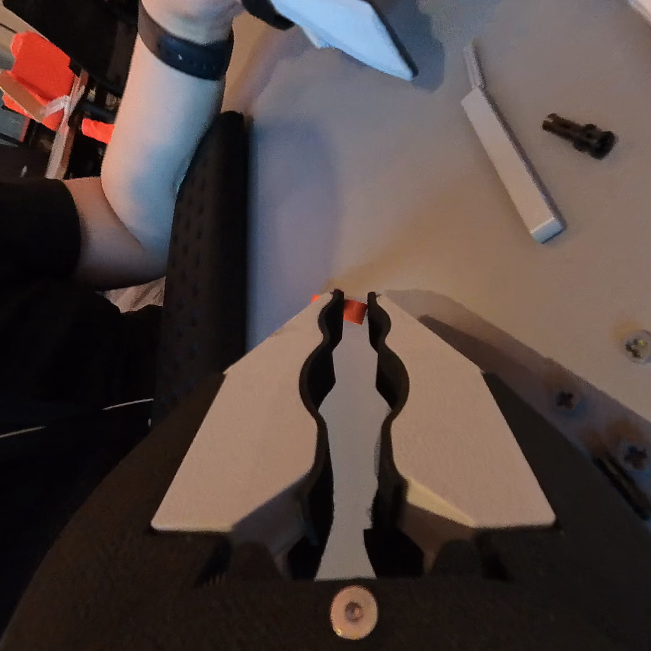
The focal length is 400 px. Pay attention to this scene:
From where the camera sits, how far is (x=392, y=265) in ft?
0.557

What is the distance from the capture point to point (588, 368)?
0.103 m

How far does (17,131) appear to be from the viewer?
4.635m

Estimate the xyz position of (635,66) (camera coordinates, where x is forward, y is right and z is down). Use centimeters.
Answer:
(11.0, 9.1, -7.5)

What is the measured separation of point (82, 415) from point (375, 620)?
314 millimetres

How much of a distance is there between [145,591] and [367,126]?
8.19 inches

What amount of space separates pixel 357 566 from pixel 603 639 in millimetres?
119

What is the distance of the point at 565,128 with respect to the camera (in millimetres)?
118

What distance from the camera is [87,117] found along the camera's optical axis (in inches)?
83.75

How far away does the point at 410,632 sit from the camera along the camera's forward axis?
47 millimetres

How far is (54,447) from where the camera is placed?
11.41 inches

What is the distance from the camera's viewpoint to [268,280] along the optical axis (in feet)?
0.821

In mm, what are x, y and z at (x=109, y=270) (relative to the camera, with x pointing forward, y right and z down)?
(397, -196, -50)

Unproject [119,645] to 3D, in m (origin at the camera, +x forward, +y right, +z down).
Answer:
(0.049, -0.024, 0.038)

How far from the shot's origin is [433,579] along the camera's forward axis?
52 mm

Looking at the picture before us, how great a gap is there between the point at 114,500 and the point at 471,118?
157mm

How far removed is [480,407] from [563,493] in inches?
0.89
